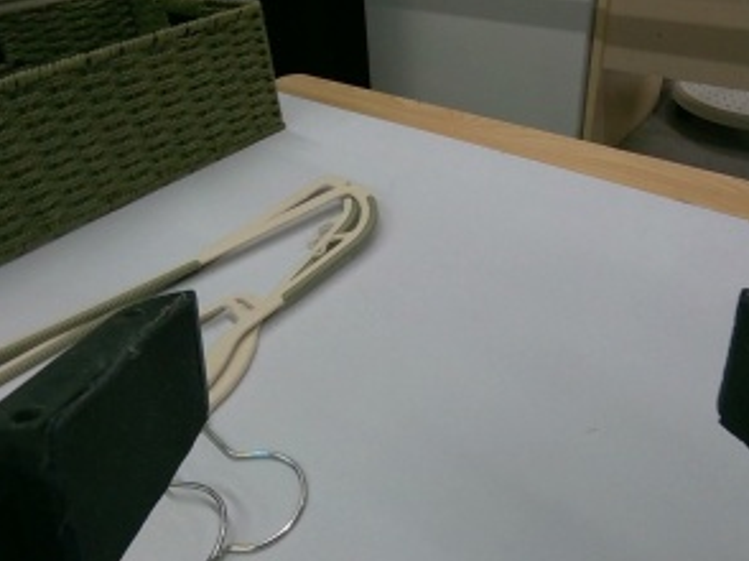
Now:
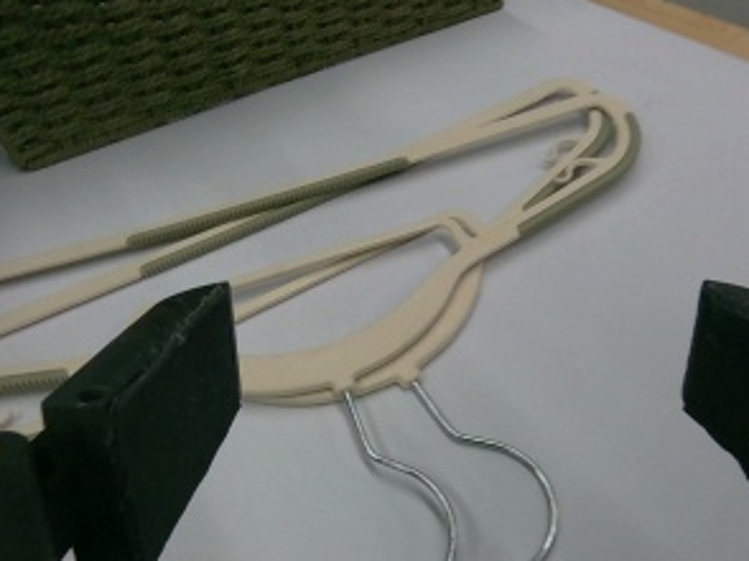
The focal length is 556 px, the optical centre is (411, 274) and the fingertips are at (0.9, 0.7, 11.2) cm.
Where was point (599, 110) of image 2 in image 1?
[350, 197]
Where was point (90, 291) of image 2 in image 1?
out of view
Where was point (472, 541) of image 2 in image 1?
[244, 523]
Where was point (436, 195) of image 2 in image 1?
[224, 285]
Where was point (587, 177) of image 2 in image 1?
[336, 248]
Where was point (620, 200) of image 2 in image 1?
[364, 263]
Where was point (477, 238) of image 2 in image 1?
[254, 309]
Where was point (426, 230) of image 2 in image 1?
[215, 313]
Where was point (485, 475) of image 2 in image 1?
[256, 478]
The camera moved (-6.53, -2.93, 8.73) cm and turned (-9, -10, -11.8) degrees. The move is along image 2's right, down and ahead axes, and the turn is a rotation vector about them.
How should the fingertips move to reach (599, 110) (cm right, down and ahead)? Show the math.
Match in image 1: (350, 197)
Lens distortion: small
With the camera's turn undone = (350, 197) rotated by (9, 10, 11.8) degrees = (473, 105)
Shift in x = 473 - 599 = -126 px
Pixels from centre = 473 - 411 = 62 px
Depth = (focal length * move right - pixels from centre * move ahead) / shift = (556 * (-6.53) - 62 * 8.73) / (-126) = (-3630.68 - 541.26) / (-126) = -4171.94 / (-126) = 33.1 cm
Right of the camera = (x - centre x) * depth / focal length = (599 - 411) * 33.1 / 556 = 11.2 cm
Down from the camera = (y - centre y) * depth / focal length = (110 - 274) * 33.1 / 556 = -9.8 cm
Offset = (right, down, depth) - fingertips = (11.2, -9.8, 33.1) - (0.9, 0.7, 11.2) = (10.3, -10.5, 21.9) cm
If I closed now, would that point be between the fingertips? no
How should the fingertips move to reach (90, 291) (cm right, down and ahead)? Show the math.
Match in image 1: out of view, so can't triangulate
Estimated depth: about 25.6 cm
Right of the camera = (x - centre x) * depth / focal length = (90 - 411) * 25.6 / 556 = -14.8 cm
Down from the camera = (y - centre y) * depth / focal length = (291 - 274) * 25.6 / 556 = 0.8 cm
Offset = (right, down, depth) - fingertips = (-14.8, 0.8, 25.6) - (0.9, 0.7, 11.2) = (-15.7, 0.1, 14.4) cm
If I closed now, would that point be between the fingertips? no
